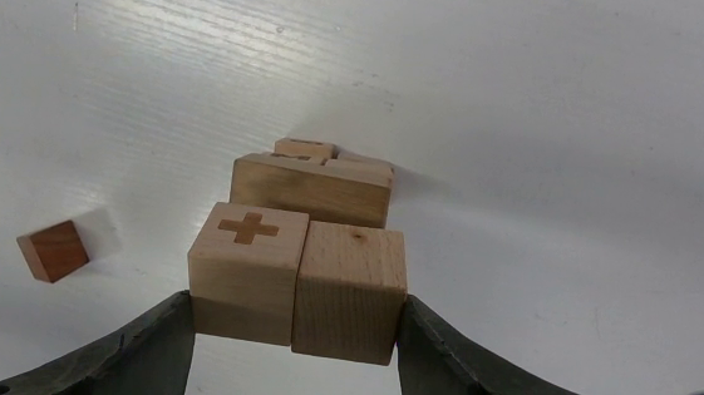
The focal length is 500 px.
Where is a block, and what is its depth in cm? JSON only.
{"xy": [245, 253], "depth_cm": 13.2}
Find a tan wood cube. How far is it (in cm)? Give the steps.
Position in the image: (340, 196)
Opposite edges: (233, 178), (388, 202)
Apparent span = sqrt((388 - 233)**2 + (202 - 178)**2) = 157 px
True span ~ 5.8 cm
Distance from the camera = focal length * true span / apparent span = 500 * 5.8 / 157 = 18.5 cm
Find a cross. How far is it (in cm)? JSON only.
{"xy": [245, 228], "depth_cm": 14.3}
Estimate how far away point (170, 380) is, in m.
0.122
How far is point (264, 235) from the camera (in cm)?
14.1
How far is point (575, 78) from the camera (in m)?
0.259
